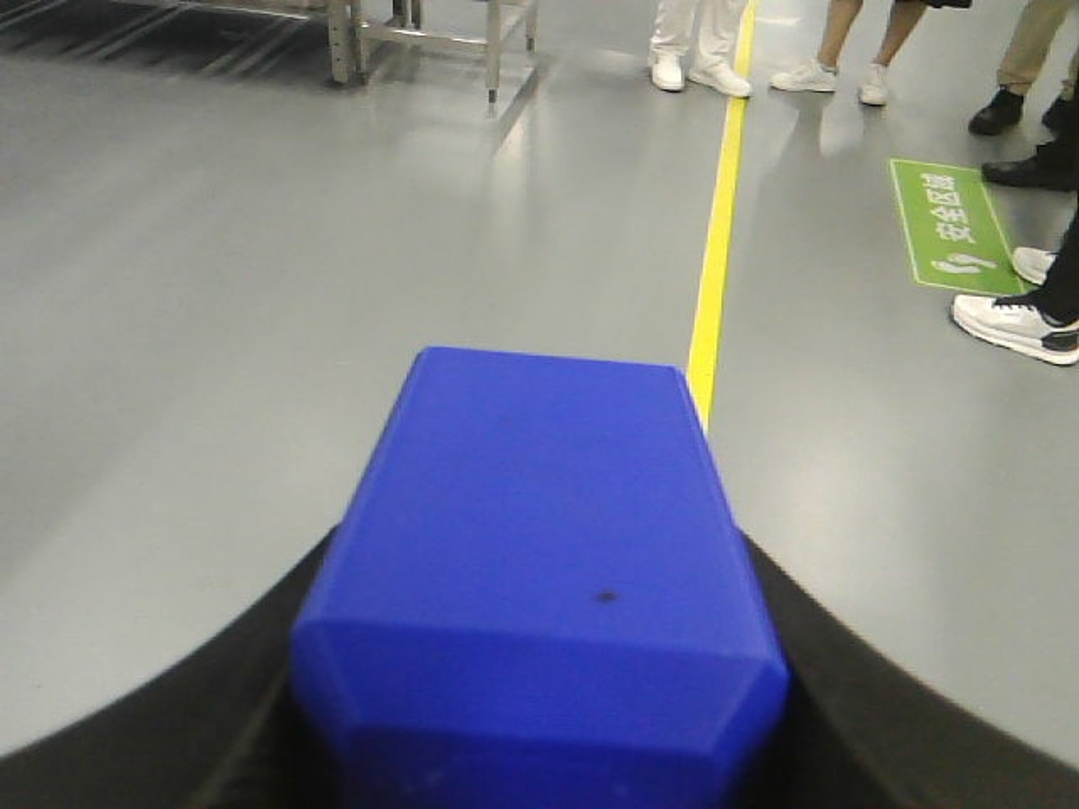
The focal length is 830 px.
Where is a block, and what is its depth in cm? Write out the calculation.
Location: (533, 627)
Edges: (317, 578), (752, 578)
Apparent span = 752 − 317 = 435 px
Physical span ≈ 4.7 cm
Distance = focal length × physical span ÷ apparent span = 830 × 4.7 ÷ 435 = 9.0 cm
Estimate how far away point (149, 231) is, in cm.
208.4
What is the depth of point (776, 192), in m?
2.45
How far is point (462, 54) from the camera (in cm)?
322.6
